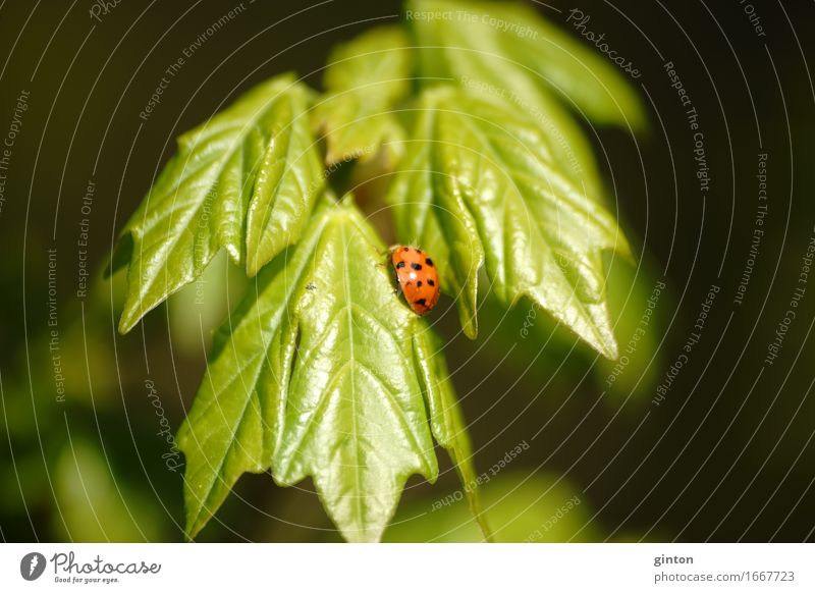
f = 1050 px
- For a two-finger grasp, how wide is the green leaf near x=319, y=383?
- Probably around 2.4 centimeters.
